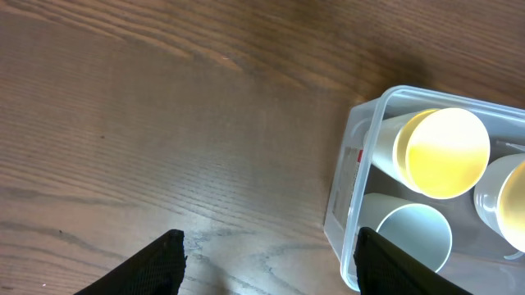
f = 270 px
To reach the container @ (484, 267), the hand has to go right.
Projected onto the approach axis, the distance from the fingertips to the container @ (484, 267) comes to 178 millimeters.
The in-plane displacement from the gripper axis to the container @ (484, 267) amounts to 295 millimeters right and 228 millimeters down.
